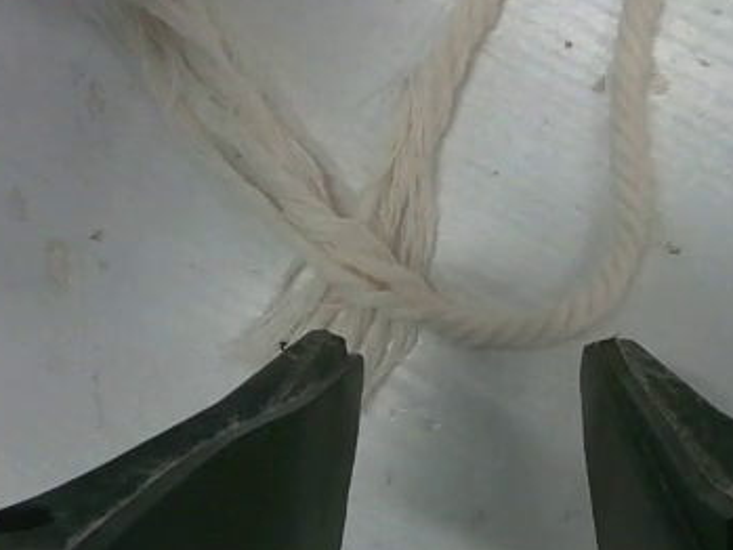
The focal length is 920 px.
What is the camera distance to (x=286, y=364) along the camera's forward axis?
0.418ft

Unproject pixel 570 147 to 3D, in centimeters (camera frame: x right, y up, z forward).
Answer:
(4.0, 2.5, 17.3)

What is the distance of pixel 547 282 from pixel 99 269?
0.10 meters

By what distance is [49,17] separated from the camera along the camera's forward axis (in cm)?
20.4

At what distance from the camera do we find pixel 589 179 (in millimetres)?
173

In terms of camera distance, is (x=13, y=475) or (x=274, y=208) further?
(x=13, y=475)

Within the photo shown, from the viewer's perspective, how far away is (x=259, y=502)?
9.2 cm

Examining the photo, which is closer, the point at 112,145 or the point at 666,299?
the point at 666,299

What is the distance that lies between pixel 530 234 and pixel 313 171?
0.152ft

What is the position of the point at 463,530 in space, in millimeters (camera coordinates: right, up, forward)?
(20, -52, 188)

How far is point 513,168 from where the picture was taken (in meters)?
0.18

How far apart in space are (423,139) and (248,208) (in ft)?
0.13

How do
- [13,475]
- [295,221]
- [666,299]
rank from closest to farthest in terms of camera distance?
[666,299] < [295,221] < [13,475]

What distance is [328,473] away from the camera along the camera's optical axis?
0.416 ft

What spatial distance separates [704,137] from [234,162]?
0.10 m

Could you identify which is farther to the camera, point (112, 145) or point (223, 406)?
point (112, 145)

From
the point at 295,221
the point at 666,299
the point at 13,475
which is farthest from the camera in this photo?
the point at 13,475

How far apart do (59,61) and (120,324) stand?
0.06m

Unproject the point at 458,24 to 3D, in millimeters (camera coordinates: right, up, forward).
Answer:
(18, 50, 178)

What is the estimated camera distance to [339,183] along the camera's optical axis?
0.617ft

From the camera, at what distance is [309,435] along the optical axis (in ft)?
0.38

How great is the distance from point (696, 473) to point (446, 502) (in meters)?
0.11

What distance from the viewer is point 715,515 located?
71 mm
